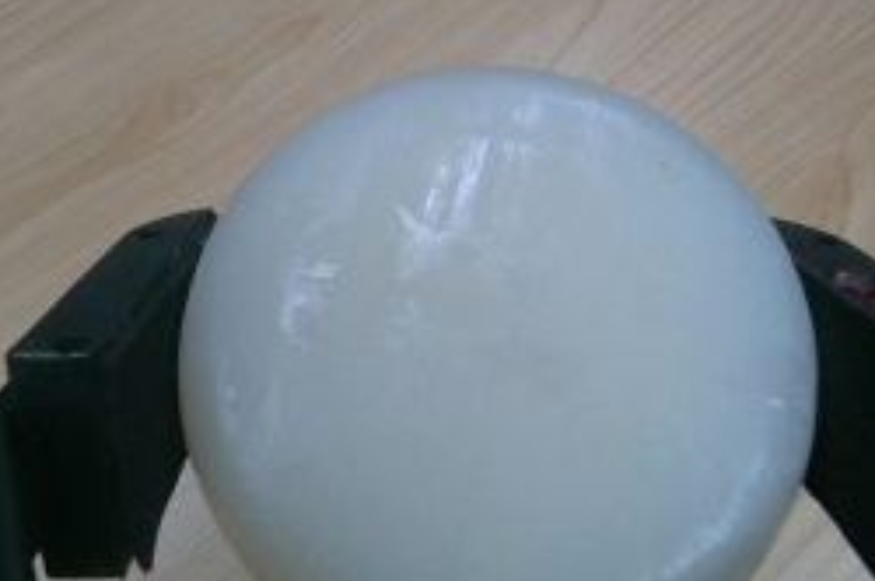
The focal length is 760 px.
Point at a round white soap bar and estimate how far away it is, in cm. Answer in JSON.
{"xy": [498, 362], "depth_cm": 7.0}
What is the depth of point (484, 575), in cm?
6.4
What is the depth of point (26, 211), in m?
0.23
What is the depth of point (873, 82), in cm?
24.9
